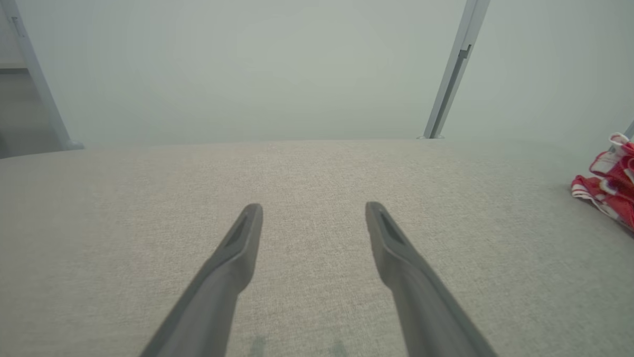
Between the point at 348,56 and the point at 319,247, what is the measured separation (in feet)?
1.834

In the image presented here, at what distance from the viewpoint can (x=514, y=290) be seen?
0.629ft

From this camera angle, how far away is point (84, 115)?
58.4cm

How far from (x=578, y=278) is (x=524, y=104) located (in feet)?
2.733

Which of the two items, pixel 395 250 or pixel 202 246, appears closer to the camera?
pixel 395 250

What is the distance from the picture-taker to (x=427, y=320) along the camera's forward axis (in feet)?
0.190

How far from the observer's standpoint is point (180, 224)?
0.225 metres

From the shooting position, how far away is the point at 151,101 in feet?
1.959

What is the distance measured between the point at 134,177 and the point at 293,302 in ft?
0.758

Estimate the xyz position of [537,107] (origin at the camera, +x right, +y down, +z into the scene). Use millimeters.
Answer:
(730, -236, 842)

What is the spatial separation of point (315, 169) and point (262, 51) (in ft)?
1.327

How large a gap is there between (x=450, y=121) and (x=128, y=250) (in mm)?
866

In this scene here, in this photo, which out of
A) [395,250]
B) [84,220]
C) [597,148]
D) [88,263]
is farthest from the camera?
[597,148]

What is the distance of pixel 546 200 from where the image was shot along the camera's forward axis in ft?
0.993

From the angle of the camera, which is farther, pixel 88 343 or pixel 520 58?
pixel 520 58

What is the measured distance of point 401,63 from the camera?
0.680m

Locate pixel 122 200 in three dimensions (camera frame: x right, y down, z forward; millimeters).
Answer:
(-188, 22, 246)

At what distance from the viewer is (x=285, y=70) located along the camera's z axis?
62.6 cm

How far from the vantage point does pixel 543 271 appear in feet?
0.686

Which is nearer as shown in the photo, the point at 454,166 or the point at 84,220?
the point at 84,220

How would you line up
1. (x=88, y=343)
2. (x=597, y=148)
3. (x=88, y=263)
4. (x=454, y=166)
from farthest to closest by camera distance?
(x=597, y=148) → (x=454, y=166) → (x=88, y=263) → (x=88, y=343)

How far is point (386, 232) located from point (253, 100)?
0.624 meters

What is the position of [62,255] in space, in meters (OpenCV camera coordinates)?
(-0.194, 0.059, 0.188)
